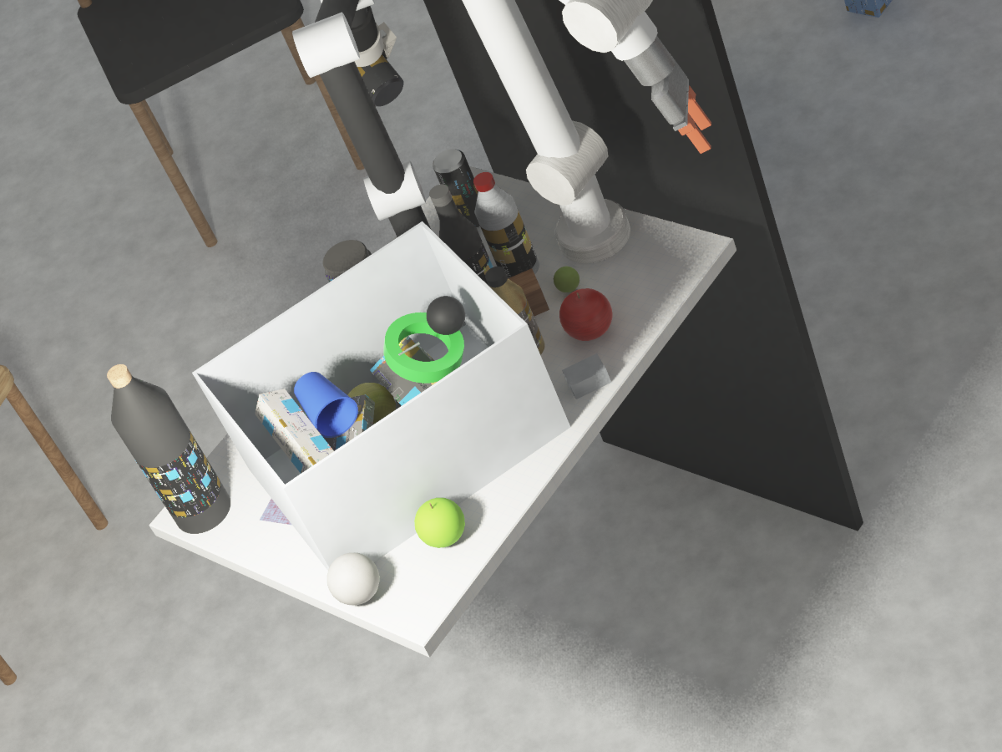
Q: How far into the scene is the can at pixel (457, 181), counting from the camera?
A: 11.4 ft
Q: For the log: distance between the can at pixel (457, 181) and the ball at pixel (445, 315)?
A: 1.1 ft
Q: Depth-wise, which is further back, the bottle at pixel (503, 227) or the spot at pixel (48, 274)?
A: The spot at pixel (48, 274)
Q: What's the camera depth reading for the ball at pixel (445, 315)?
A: 10.5 ft
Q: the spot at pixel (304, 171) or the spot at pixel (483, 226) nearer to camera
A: The spot at pixel (483, 226)
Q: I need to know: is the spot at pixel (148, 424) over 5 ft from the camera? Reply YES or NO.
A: YES
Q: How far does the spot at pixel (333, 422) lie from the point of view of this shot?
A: 10.5 ft
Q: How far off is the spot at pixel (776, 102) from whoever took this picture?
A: 15.7 ft
